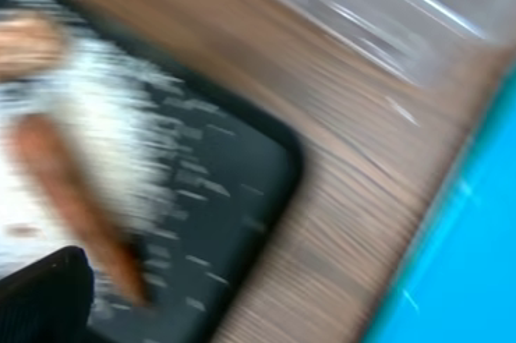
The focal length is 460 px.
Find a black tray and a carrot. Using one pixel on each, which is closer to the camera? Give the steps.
Black tray: at (250, 158), depth ≈ 27.8 cm
Carrot: at (39, 151), depth ≈ 23.7 cm
Comparison: 23.7 < 27.8
Closer to the camera: carrot
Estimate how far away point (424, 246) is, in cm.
29.3
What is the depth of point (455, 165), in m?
0.300
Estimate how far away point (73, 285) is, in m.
0.088
